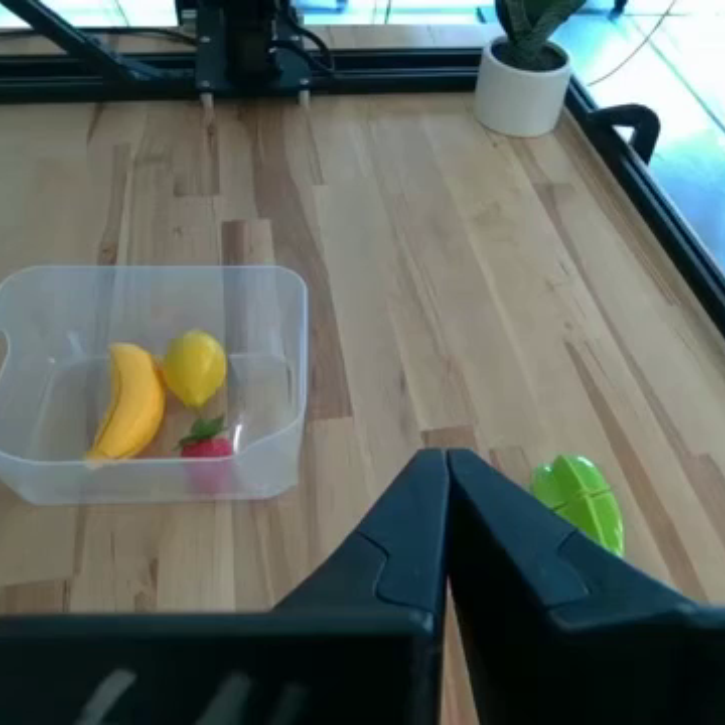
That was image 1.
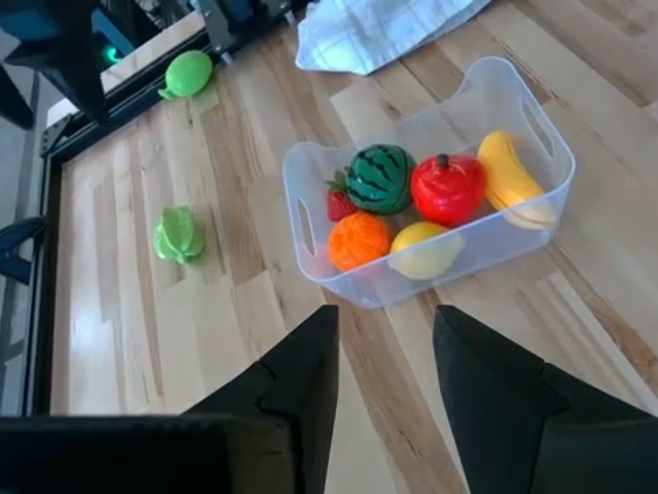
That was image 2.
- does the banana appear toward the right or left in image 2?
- Right
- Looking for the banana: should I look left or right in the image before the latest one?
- Left
